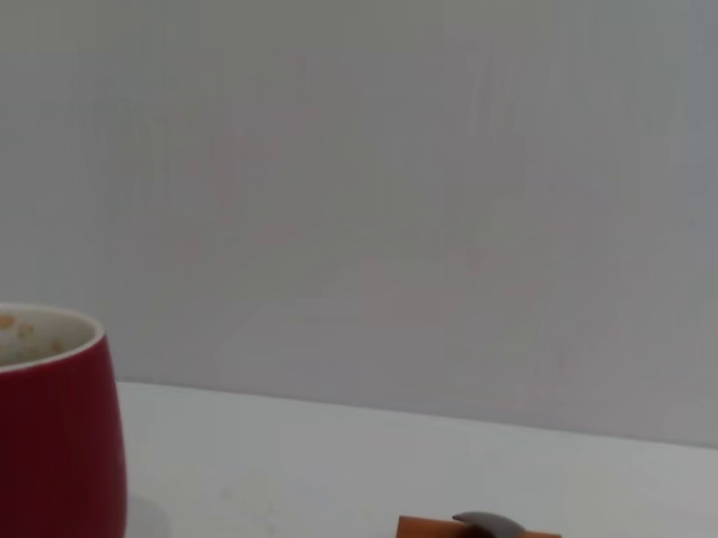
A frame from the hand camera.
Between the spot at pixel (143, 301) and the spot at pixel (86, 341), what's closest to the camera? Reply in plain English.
In this photo, of the spot at pixel (143, 301) and the spot at pixel (86, 341), the one closer to the camera is the spot at pixel (86, 341).
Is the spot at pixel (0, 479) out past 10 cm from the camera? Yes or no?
yes
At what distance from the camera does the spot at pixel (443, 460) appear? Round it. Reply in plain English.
The camera sees the spot at pixel (443, 460) at a depth of 39 cm.
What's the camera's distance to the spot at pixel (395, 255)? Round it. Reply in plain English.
From where the picture was taken, the spot at pixel (395, 255) is about 43 cm away.
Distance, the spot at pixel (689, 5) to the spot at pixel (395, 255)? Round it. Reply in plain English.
The spot at pixel (689, 5) and the spot at pixel (395, 255) are 19 cm apart.
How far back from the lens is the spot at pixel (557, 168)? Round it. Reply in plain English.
In camera coordinates, the spot at pixel (557, 168) has a depth of 40 cm.
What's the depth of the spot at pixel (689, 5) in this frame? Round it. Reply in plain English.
Measured from the camera, the spot at pixel (689, 5) is 38 cm away.
